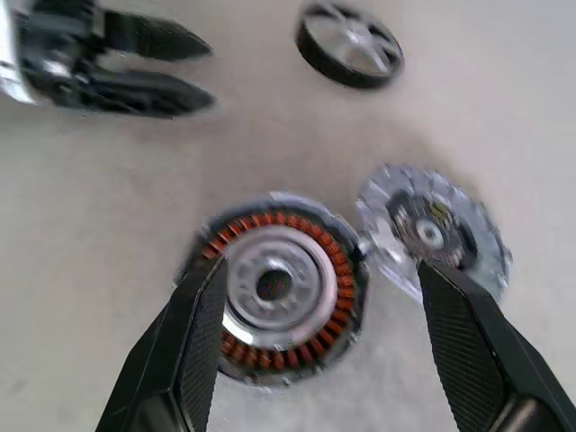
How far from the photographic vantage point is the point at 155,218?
0.205 m

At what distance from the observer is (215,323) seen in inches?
3.44

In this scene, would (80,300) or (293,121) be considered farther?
(293,121)

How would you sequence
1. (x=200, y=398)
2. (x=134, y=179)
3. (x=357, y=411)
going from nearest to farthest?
(x=200, y=398)
(x=357, y=411)
(x=134, y=179)

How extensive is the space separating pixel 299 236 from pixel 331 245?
1.6cm

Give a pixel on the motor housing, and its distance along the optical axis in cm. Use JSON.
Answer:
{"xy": [279, 289], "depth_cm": 16.4}

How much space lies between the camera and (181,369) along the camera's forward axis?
0.064 m

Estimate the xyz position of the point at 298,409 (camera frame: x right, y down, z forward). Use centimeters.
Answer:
(0.7, 8.8, 15.9)

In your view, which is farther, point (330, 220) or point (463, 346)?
point (330, 220)

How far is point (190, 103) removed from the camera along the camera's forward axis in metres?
0.215

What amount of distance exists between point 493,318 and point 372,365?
11.0 centimetres

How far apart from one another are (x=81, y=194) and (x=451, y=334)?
209 millimetres

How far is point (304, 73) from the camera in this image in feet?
0.889

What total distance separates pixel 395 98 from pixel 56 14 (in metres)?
0.219

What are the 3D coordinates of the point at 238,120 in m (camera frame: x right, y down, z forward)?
(-0.030, -0.066, 0.243)

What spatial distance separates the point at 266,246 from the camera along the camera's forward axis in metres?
0.171

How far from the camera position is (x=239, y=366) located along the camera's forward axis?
5.69 inches

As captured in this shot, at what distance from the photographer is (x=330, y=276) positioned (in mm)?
164
